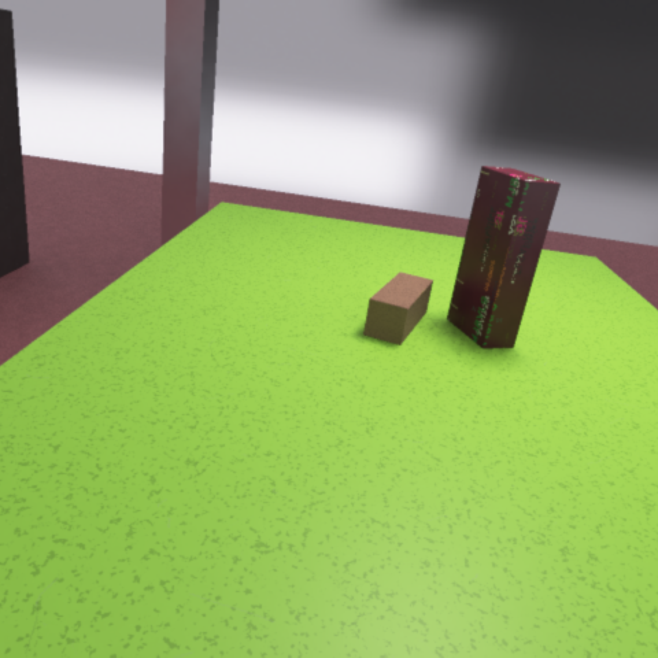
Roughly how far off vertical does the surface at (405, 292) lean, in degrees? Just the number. 90
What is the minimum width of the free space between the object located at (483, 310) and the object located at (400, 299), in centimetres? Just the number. 2.9
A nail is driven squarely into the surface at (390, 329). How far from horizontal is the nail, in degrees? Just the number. 0
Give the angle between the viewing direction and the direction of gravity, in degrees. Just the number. 67
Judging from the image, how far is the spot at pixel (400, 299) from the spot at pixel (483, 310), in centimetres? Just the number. 10.4
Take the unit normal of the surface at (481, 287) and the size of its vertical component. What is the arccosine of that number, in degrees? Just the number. 90
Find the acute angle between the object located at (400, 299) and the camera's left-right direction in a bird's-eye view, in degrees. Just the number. 68
